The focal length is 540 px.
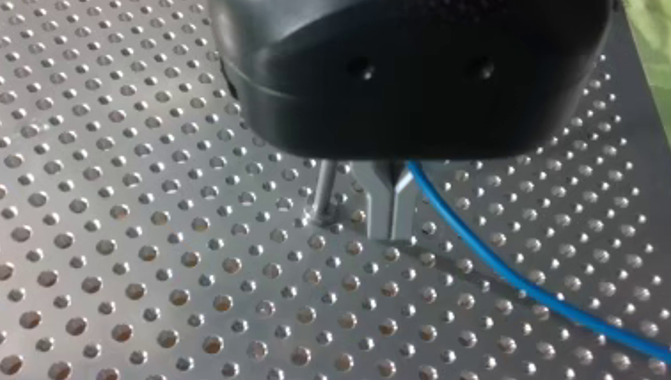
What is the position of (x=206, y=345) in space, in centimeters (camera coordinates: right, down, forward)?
(-5.9, 7.1, 24.8)

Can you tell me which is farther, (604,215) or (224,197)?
(604,215)

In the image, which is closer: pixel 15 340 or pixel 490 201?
pixel 15 340

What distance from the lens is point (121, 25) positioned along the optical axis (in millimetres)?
347

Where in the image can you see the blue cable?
(538,293)

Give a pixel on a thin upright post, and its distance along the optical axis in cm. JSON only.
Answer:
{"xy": [323, 190], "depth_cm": 27.0}

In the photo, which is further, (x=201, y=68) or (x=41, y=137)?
(x=201, y=68)

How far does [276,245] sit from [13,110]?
0.537 feet

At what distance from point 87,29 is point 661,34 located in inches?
16.32

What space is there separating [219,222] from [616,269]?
0.219 m

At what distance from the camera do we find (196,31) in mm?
353

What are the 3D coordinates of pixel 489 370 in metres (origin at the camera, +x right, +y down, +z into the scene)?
(0.074, 0.087, 0.257)

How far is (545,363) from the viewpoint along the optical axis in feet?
0.860

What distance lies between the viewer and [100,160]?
0.291m

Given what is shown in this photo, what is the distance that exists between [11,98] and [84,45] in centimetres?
5.3

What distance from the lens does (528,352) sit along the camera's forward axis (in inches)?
10.38

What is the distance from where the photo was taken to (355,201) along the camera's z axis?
29.9 centimetres

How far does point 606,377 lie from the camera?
262mm

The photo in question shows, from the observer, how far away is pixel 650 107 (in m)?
0.373
